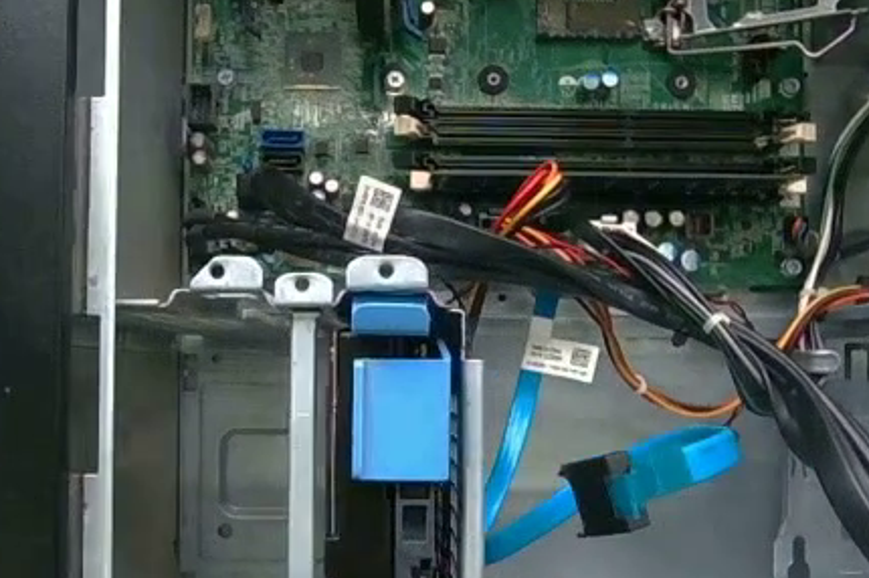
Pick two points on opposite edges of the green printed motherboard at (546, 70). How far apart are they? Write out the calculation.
True size ≈ 24.3 cm
Endpoints: (190, 70), (803, 70)
Apparent size = 803 - 190 = 613 px
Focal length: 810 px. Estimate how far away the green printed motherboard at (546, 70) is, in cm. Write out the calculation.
Distance = focal length * true size / apparent size = 810 * 24.3 / 613 = 32.1 cm
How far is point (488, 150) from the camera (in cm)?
30.7
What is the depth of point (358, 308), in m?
0.17
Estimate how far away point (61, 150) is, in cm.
15.6
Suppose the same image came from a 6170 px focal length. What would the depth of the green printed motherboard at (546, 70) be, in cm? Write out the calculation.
Distance = focal length * true size / apparent size = 6170 * 24.3 / 613 = 244.6 cm
